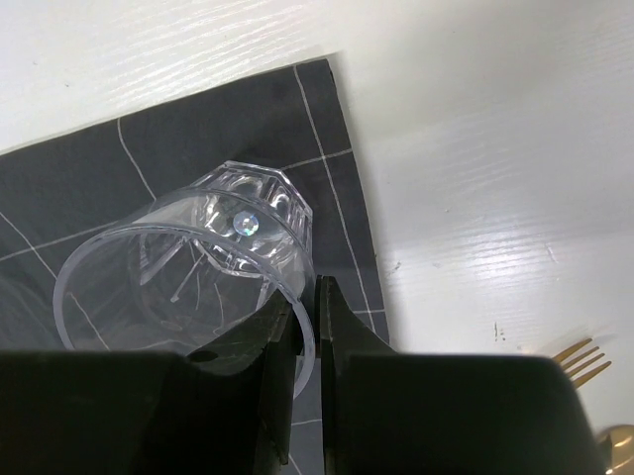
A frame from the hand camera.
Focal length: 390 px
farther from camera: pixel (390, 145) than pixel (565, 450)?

Yes

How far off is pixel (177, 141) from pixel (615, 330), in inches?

10.2 in

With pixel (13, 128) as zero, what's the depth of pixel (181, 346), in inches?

-1.7 in

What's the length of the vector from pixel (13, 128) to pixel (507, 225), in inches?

10.5 in

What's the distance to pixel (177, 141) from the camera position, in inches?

7.8 in

